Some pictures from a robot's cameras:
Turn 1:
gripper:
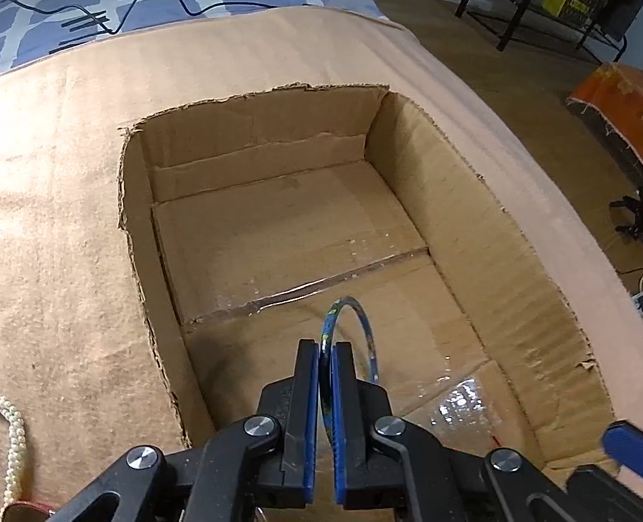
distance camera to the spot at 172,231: 20 cm
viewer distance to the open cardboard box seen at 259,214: 22 cm
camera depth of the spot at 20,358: 15 cm
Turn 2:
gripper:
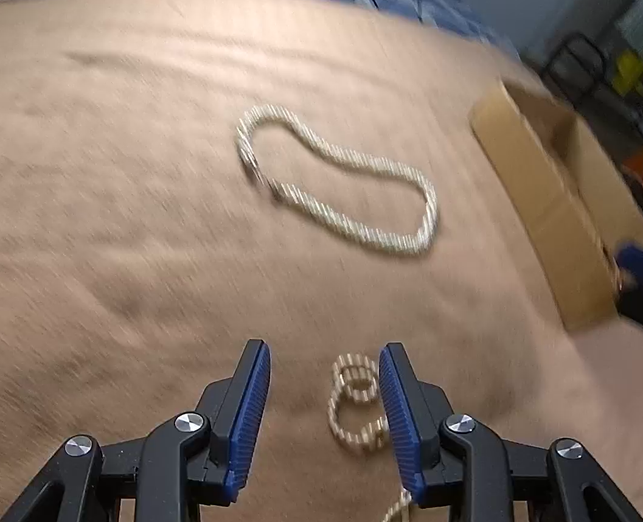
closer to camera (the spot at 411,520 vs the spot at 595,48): the spot at 411,520
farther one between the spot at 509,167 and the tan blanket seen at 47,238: the spot at 509,167
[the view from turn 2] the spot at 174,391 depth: 17 cm
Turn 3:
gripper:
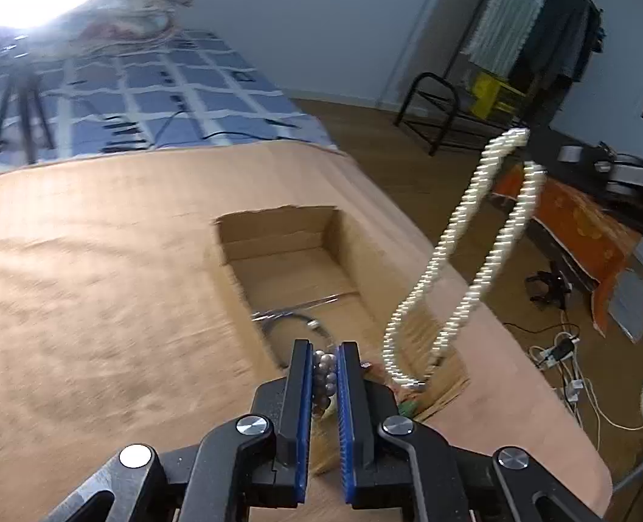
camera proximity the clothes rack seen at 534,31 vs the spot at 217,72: the spot at 217,72
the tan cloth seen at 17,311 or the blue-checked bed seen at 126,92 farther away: the blue-checked bed
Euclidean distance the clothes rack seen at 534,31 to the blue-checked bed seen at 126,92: 227 cm
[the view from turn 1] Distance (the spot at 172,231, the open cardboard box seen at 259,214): 5 cm
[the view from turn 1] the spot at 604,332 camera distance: 24 cm
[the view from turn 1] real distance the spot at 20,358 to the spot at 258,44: 34 cm
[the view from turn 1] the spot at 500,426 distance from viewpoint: 18 cm
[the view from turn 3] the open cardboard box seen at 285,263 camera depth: 44 cm
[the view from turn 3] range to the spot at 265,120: 76 cm
